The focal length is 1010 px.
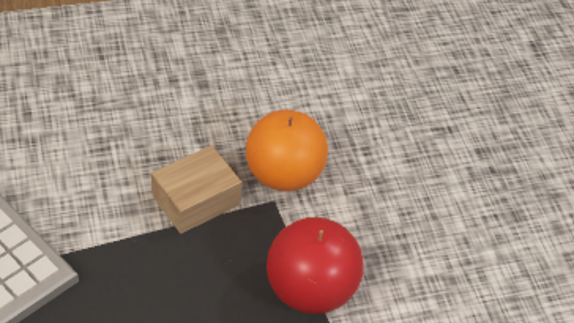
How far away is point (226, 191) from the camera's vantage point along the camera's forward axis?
0.79 m

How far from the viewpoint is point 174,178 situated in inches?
31.07

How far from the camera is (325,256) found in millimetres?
713

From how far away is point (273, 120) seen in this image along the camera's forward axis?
2.619 ft

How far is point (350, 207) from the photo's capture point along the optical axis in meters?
0.82

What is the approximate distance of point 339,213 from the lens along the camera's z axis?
0.82 meters

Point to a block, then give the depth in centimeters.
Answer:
(196, 188), 78.5 centimeters
